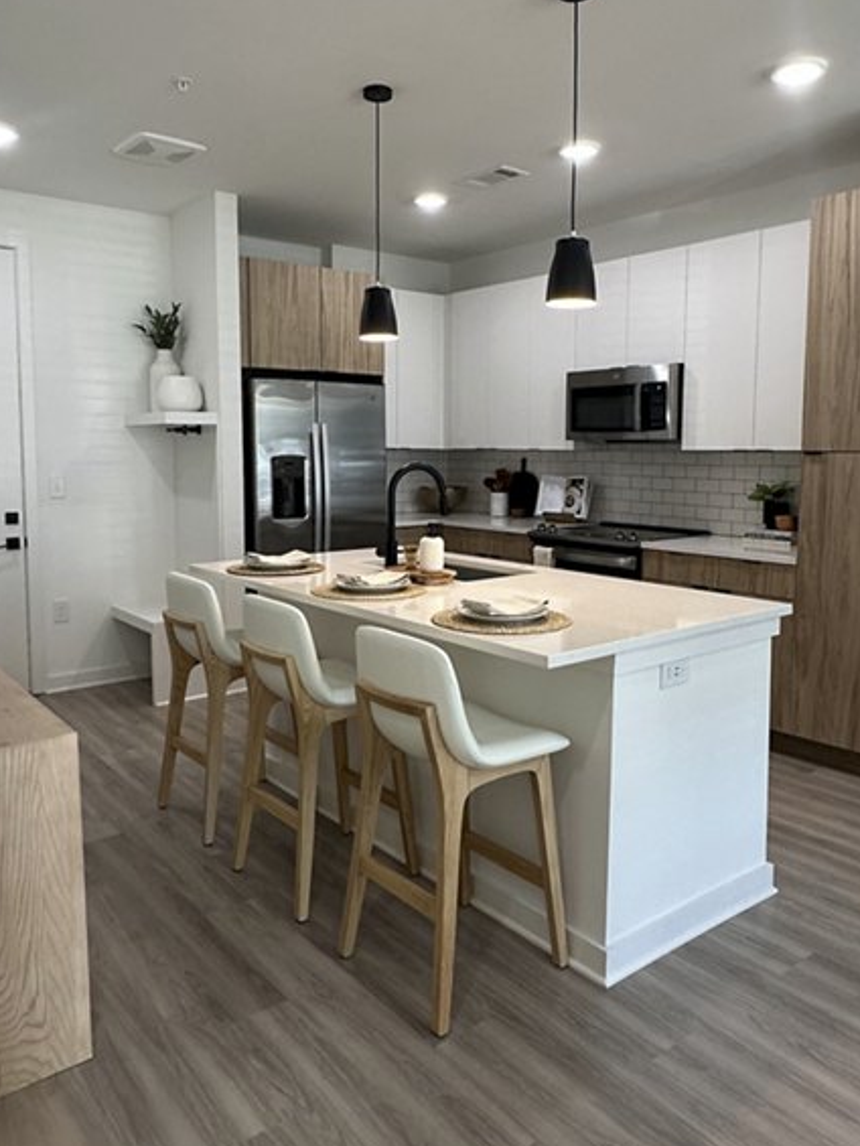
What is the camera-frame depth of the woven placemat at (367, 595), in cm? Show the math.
Edge pixels: (310, 592), (424, 593)
Physical size across the line of sight ≈ 36.5 cm
Size in pixels = √((424 - 310)² + (593 - 592)²) = 114 px
Focal length ≈ 870 px
Distance from the camera = focal length · physical size / size in pixels = 870 · 36.5 / 114 = 278.6 cm
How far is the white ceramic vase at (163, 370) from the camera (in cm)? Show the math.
Edge pixels: (175, 357), (149, 407)
Physical size across the line of sight ≈ 32.1 cm
Size in pixels = √((175 - 149)² + (407 - 357)²) = 56 px
Distance from the camera = focal length · physical size / size in pixels = 870 · 32.1 / 56 = 498.7 cm
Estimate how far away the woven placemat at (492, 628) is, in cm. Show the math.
Edge pixels: (431, 623), (570, 623)
Physical size across the line of sight ≈ 37.0 cm
Size in pixels = 570 - 431 = 139 px
Distance from the camera = focal length · physical size / size in pixels = 870 · 37.0 / 139 = 231.6 cm
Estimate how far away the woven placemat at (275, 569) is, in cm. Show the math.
Edge pixels: (226, 569), (324, 567)
Physical size across the line of sight ≈ 37.0 cm
Size in pixels = √((324 - 226)² + (569 - 567)²) = 98 px
Distance from the camera = focal length · physical size / size in pixels = 870 · 37.0 / 98 = 328.5 cm
